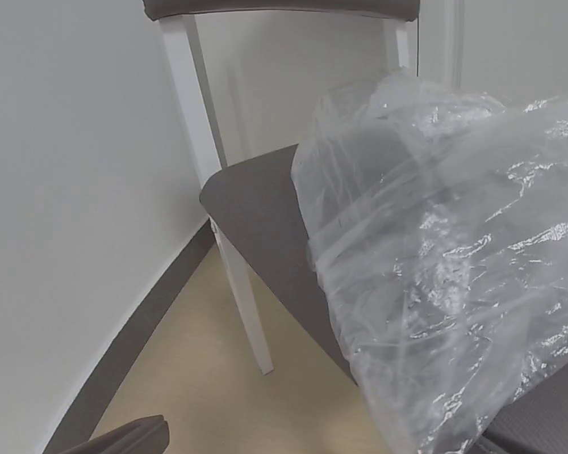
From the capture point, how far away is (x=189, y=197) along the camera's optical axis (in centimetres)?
90.0

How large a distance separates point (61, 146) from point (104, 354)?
43.9 centimetres

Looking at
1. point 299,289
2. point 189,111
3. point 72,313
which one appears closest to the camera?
point 299,289

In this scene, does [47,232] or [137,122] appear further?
[137,122]

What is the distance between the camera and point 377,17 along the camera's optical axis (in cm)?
38.0

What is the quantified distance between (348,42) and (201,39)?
0.922 feet

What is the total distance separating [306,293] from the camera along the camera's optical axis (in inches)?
6.06

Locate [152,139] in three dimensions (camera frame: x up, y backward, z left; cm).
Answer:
(23.4, -73.3, 34.1)

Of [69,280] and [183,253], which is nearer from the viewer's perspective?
[69,280]

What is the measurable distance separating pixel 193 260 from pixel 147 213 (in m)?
0.240

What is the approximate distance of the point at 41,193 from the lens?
45.0 cm

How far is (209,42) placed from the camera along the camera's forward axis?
0.534 metres

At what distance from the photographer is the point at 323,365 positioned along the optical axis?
56.1 centimetres

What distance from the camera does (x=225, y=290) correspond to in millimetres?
813

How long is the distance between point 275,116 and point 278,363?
1.682 feet

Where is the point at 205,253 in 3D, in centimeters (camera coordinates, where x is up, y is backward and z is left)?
(-8.5, -97.1, 26.5)

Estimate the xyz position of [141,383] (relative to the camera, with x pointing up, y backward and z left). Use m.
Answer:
(-0.349, -0.577, 0.337)

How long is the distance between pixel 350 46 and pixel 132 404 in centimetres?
83.6

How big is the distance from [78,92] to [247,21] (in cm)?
35.9

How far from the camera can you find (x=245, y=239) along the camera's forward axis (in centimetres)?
21.6

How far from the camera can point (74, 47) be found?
1.606 feet

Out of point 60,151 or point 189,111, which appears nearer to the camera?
point 189,111

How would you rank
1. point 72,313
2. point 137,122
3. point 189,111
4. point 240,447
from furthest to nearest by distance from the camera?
point 137,122, point 72,313, point 240,447, point 189,111
